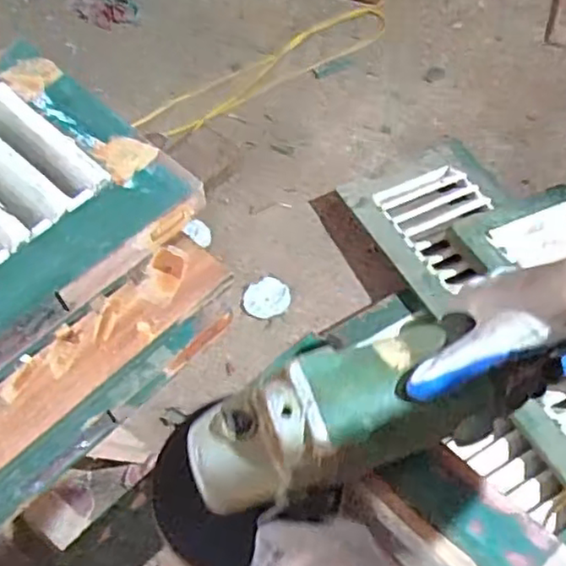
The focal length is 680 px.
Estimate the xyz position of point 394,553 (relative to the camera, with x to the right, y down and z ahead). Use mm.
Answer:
(86, 209, 521)

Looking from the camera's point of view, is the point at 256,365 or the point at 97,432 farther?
the point at 256,365

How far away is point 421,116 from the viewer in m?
1.68

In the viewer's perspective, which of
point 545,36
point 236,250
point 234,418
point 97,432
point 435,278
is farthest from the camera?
point 545,36

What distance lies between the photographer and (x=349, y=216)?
1.47 meters

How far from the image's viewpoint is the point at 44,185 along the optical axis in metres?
0.56

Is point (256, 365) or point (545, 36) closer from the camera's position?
point (256, 365)

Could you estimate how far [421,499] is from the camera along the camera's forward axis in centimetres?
53.4

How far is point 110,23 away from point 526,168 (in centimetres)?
118.8

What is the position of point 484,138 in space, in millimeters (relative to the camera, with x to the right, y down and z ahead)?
(476, -342, 1620)

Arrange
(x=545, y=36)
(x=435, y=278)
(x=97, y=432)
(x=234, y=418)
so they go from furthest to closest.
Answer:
(x=545, y=36)
(x=435, y=278)
(x=97, y=432)
(x=234, y=418)

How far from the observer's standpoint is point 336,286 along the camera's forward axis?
144.8 centimetres

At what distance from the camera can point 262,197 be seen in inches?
61.67

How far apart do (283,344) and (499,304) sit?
96.5 centimetres

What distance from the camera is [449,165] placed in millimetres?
1533

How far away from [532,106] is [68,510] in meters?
1.37

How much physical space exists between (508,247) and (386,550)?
92.4 cm

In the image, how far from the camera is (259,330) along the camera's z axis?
55.63 inches

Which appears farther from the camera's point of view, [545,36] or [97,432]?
[545,36]

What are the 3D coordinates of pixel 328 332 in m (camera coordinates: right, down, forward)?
(0.094, 0.103, 1.405)

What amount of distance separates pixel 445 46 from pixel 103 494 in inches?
53.74

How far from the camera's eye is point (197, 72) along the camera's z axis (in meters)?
1.84

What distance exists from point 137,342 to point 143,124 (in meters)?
1.28
